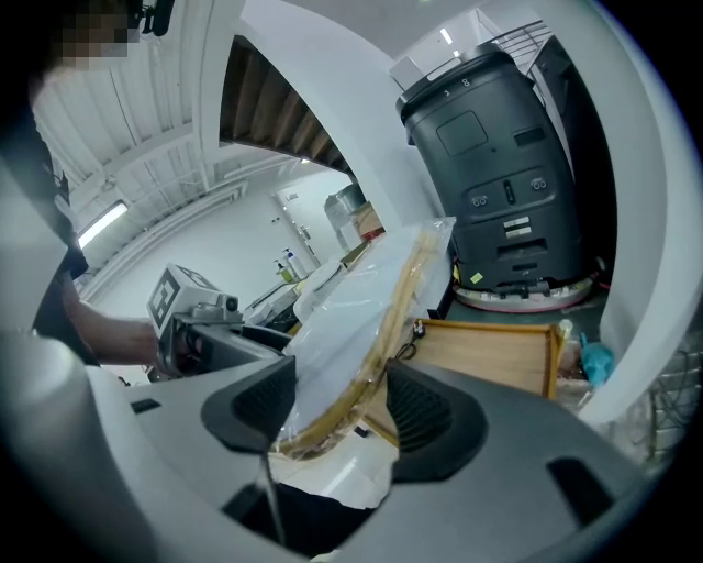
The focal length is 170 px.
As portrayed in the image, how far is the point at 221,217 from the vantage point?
8.266 ft

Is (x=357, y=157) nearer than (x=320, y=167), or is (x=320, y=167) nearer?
(x=357, y=157)

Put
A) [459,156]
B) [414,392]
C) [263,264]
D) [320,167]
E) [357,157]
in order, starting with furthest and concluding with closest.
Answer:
1. [320,167]
2. [263,264]
3. [357,157]
4. [459,156]
5. [414,392]

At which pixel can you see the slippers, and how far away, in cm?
(353, 330), 9.8 cm

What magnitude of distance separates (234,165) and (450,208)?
299.9 cm

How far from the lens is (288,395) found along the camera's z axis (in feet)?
0.27

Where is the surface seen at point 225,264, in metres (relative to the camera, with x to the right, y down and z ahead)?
(-2.071, -0.302, 2.543)

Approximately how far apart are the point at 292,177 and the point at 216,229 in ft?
6.31

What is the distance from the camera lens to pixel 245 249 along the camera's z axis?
8.973ft

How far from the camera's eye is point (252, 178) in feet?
8.99

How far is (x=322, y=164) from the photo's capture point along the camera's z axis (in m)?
2.17

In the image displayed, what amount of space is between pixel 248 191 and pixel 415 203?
10.872ft

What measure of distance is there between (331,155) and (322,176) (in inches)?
63.55

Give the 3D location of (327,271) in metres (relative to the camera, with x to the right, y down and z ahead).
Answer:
(-0.041, -0.027, 0.413)

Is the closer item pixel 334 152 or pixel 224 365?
pixel 224 365

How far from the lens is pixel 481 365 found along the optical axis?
240mm

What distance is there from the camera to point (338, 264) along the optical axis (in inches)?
16.05

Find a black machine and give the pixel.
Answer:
(500, 186)

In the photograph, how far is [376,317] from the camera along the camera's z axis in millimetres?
97
